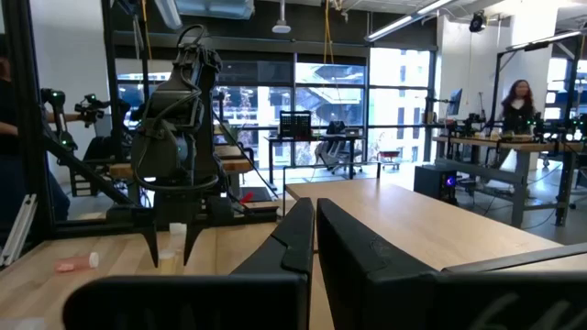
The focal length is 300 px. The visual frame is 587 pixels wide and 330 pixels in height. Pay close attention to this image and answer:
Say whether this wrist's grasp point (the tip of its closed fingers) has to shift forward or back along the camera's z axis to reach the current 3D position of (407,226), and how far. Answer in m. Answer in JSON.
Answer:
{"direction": "forward", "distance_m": 0.234}

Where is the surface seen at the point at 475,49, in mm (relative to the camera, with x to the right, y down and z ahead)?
(2996, -1846, 4812)

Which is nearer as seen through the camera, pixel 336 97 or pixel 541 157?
pixel 541 157

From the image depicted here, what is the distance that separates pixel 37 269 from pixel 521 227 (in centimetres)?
349.3

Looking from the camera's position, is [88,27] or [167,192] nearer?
[167,192]

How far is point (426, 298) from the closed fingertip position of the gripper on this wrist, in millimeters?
70

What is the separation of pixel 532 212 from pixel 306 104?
325.3 centimetres

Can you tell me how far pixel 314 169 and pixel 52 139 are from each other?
4.49 metres

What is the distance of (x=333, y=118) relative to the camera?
498.0 cm

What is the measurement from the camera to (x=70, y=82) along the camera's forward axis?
3313 mm

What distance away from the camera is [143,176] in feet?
1.24

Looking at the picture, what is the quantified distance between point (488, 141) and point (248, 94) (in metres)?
3.25

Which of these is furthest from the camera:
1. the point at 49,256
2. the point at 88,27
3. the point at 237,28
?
the point at 237,28

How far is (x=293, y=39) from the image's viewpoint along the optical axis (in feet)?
15.08

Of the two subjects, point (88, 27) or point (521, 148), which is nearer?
point (521, 148)

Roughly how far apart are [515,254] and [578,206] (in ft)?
14.31

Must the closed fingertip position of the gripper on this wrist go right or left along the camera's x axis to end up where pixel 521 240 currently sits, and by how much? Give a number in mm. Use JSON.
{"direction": "right", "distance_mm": 224}

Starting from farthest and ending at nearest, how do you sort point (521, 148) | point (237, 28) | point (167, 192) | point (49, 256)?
1. point (237, 28)
2. point (521, 148)
3. point (49, 256)
4. point (167, 192)

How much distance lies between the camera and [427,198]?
1.526 feet

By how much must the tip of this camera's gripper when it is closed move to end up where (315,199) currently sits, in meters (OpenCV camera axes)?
(0.026, 0.040, 0.358)

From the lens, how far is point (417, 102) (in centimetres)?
518.0

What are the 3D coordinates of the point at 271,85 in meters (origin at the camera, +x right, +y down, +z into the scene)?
(-0.315, -1.202, 4.689)

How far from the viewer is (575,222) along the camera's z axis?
290.8cm

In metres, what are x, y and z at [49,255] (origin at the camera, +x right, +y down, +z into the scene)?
(-0.477, 0.184, 0.581)

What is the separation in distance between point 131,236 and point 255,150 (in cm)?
411.8

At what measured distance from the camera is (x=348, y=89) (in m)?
4.95

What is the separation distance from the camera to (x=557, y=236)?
260.0 cm
